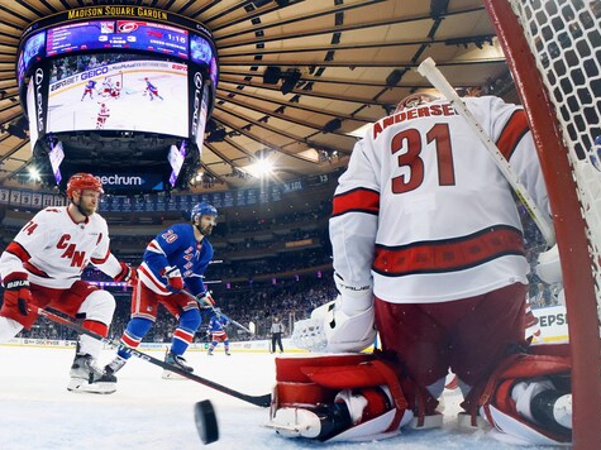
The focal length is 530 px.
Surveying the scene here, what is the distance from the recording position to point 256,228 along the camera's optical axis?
1211 inches

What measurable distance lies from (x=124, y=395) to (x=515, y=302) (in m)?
2.71

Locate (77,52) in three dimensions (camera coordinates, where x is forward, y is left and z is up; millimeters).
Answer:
(9454, 4054, 3144)

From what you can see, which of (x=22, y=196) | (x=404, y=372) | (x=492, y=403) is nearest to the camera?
(x=492, y=403)

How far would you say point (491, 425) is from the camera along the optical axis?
6.13 ft

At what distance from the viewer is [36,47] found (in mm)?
9450

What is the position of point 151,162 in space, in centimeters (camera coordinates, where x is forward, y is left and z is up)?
(1067, 306, 128)

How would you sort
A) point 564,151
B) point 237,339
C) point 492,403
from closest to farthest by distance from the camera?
point 564,151, point 492,403, point 237,339

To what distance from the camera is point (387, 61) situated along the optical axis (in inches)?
454

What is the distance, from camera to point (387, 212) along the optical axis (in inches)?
80.6

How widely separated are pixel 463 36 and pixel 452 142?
1004cm

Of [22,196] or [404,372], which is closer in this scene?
[404,372]

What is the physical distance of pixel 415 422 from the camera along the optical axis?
1956 mm

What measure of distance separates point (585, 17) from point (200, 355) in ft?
39.9

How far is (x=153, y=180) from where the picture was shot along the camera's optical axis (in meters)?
10.6

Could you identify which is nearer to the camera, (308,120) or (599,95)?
(599,95)

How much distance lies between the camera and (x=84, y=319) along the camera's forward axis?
13.5 ft

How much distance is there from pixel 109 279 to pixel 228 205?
28.3 feet

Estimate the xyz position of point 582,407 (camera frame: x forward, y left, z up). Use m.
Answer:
(1.08, -0.57, -0.37)

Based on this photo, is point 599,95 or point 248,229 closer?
point 599,95

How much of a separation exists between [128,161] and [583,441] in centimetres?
1053

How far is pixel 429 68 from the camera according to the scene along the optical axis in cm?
151

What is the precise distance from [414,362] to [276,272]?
28424mm
